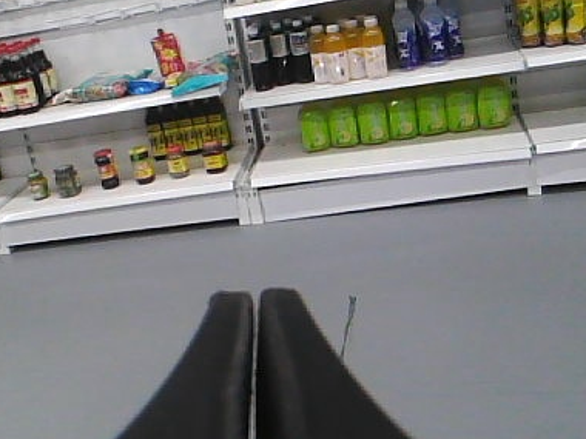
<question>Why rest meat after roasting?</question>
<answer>So it keeps its juices.</answer>
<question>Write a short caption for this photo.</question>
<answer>A dark gripper faces white store shelves stocked with bottles, jars and bags across a grey floor.</answer>
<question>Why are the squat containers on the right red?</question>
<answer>They're green, not red.</answer>
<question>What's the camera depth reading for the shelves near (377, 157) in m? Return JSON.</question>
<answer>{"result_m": 2.44}</answer>
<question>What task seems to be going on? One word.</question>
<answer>Restocking</answer>
